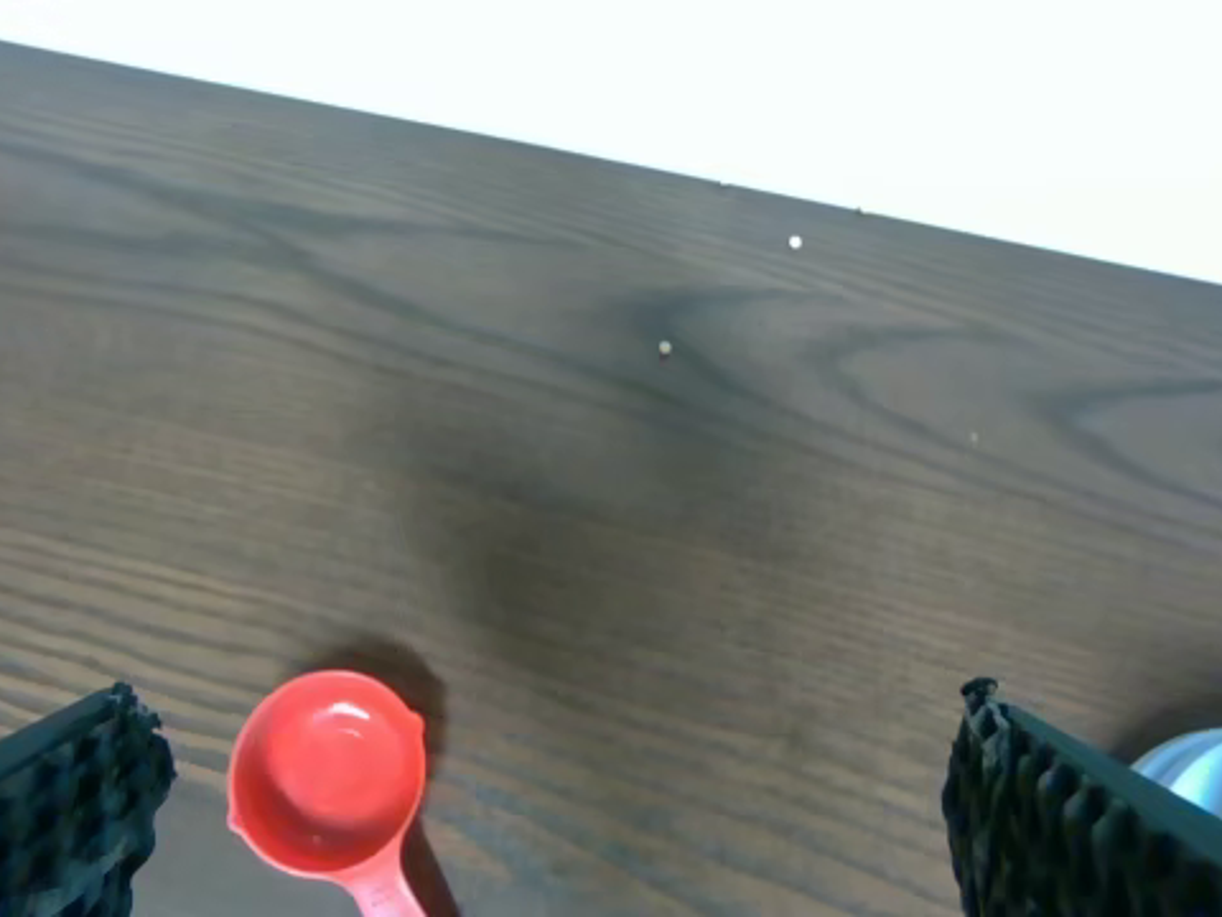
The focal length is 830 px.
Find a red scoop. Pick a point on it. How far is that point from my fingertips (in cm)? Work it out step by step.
Where the fingertips would meet: at (556, 751), depth ~ 9.5 cm
Red scoop: at (329, 762), depth ~ 29.2 cm
Forward = object depth - fingertip depth = 29.2 - 9.5 = 19.7 cm
Right of the fingertips ~ -8.2 cm
Down from the fingertips ~ 7.4 cm
Straight-line distance = sqrt(forward**2 + right**2 + down**2) = sqrt(19.7**2 + (-8.2)**2 + 7.4**2) = 22.6 cm
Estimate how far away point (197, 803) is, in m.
0.295
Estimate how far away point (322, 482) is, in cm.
35.5
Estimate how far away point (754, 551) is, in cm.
35.1
